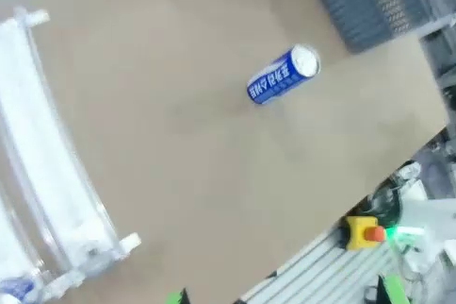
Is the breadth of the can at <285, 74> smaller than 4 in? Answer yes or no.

Yes.

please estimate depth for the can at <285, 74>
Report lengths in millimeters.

The can at <285, 74> sits about 469 mm away.

